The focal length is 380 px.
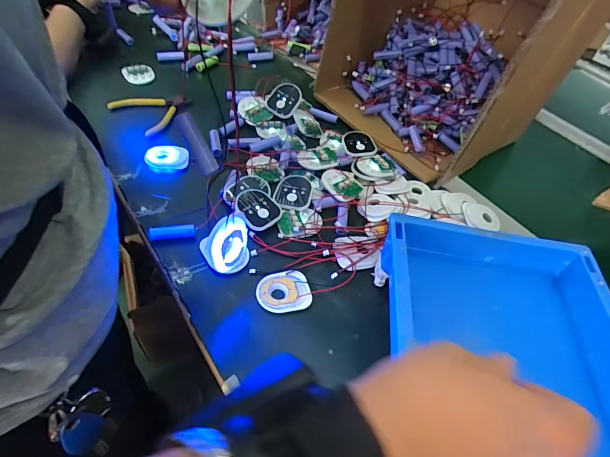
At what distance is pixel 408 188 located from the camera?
53.7 centimetres

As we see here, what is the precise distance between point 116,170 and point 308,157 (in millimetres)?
262

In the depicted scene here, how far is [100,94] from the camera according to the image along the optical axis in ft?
2.038

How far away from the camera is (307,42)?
2.816 ft

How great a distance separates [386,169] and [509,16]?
38.0 cm

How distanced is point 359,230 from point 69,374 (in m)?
0.332

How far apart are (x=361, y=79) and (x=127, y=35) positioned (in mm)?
487

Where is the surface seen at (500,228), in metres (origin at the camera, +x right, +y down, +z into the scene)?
(0.273, 0.000, 0.524)

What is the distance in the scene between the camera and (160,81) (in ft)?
2.315

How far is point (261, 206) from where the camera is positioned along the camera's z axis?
479mm

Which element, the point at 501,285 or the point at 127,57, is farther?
the point at 127,57

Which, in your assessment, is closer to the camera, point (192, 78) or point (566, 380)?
point (566, 380)

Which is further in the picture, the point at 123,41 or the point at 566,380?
the point at 123,41

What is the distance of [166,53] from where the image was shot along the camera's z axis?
81.6 centimetres

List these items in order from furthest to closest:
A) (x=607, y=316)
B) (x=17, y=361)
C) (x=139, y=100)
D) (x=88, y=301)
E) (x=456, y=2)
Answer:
(x=456, y=2) > (x=139, y=100) > (x=607, y=316) > (x=88, y=301) > (x=17, y=361)

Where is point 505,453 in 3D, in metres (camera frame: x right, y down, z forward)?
(0.067, 0.075, 0.125)

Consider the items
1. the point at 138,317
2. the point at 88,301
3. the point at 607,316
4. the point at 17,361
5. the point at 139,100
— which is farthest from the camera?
the point at 138,317

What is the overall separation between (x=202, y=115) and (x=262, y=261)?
295 millimetres

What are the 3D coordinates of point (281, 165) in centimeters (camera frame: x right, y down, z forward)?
(-3.4, -9.2, 54.8)

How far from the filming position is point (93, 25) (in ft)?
2.327

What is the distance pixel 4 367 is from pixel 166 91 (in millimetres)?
578

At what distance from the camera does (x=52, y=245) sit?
9.41 inches

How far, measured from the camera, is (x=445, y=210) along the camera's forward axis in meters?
0.518
